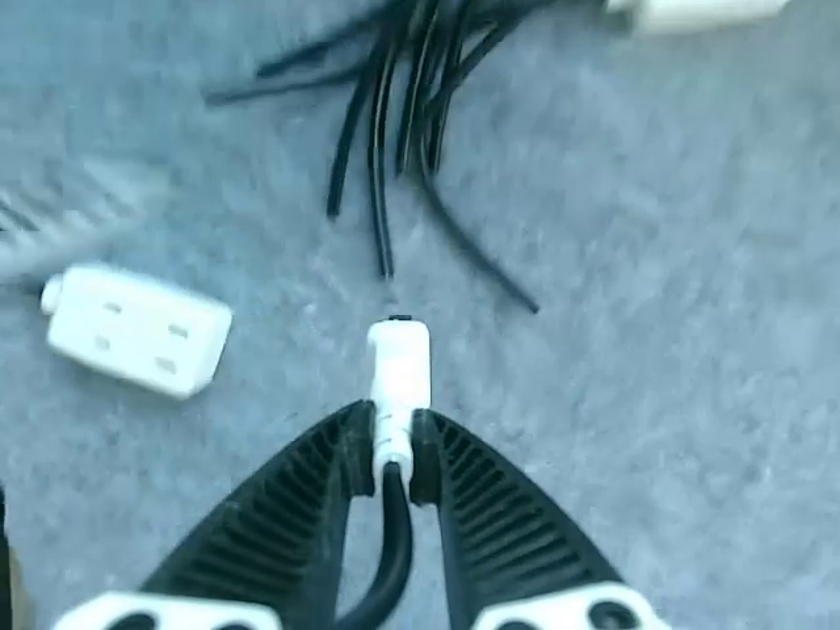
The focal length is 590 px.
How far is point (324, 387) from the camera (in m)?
0.204
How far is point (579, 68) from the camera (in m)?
0.195
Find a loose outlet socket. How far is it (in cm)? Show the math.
Position in the image: (138, 330)
Edges: (43, 294), (219, 357)
Apparent span = sqrt((219 - 43)**2 + (357 - 294)**2) = 187 px
Real span ~ 5.7 cm
Depth = focal length * real span / apparent span = 590 * 5.7 / 187 = 18.0 cm
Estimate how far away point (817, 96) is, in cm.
19.7
